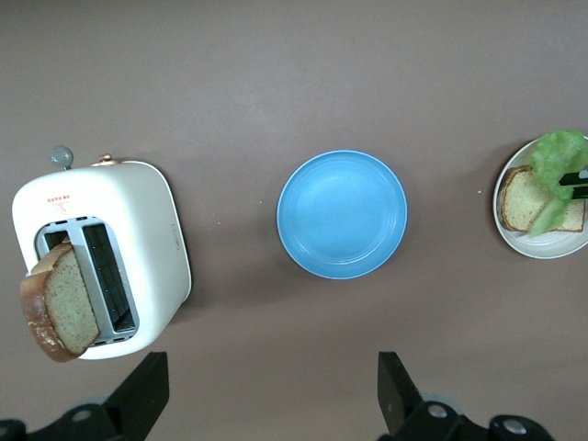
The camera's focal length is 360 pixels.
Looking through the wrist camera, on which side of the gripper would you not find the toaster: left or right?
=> right
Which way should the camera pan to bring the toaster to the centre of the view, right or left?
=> left
